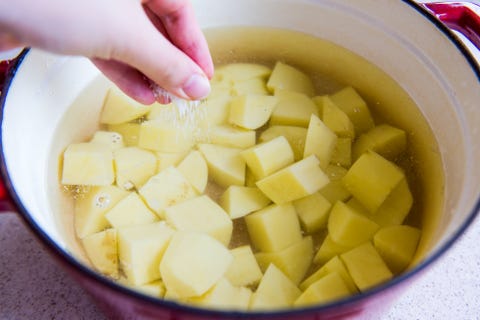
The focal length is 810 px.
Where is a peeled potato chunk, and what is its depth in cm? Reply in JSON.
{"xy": [294, 181], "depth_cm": 42.5}
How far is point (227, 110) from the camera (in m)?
0.48
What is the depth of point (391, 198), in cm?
44.0
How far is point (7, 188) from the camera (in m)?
0.34
